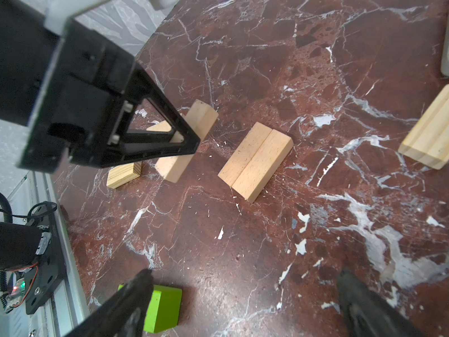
**Question:** Scanning the image left to right, which of the pale wood block seen at <252, 142> or the lime-green block seen at <164, 304> would the arm reach last?
[A] the pale wood block
[B] the lime-green block
**Answer:** [A] the pale wood block

**Question:** Would pushing the pale wood block seen at <252, 142> to the right, as seen from the camera, move it toward the lime-green block seen at <164, 304>?
[A] no
[B] yes
**Answer:** [A] no

